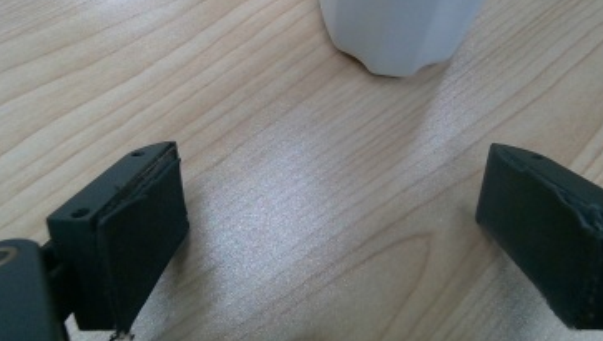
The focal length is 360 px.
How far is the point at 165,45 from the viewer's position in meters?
0.127

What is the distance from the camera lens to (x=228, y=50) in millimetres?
126

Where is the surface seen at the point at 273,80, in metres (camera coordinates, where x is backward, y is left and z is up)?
(-0.121, 0.009, 0.030)

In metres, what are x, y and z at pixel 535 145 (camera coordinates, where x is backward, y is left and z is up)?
(-0.111, -0.074, 0.008)

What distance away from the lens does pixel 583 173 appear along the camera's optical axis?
107 mm

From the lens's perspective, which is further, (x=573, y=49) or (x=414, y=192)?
(x=573, y=49)

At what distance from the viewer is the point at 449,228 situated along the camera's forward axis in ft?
0.329

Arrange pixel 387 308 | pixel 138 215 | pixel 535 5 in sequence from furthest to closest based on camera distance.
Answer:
pixel 535 5 → pixel 387 308 → pixel 138 215

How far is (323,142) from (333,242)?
3.1cm

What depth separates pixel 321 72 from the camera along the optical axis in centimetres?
12.2

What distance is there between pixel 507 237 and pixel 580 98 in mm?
72

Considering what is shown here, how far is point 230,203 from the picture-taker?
10.3 centimetres

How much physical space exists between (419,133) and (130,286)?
8.9 centimetres

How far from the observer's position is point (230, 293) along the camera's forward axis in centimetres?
9.3

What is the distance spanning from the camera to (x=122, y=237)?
0.065 m

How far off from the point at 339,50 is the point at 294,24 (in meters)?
0.020

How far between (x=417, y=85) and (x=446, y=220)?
4.7 cm

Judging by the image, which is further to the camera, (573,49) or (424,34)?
(573,49)

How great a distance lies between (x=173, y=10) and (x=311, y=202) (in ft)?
0.295

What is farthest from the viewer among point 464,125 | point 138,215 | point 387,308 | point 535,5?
point 535,5

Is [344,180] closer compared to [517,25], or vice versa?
[344,180]

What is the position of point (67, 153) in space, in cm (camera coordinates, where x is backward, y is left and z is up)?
(-10.9, 7.0, 0.5)

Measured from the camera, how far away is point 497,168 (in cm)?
8.4
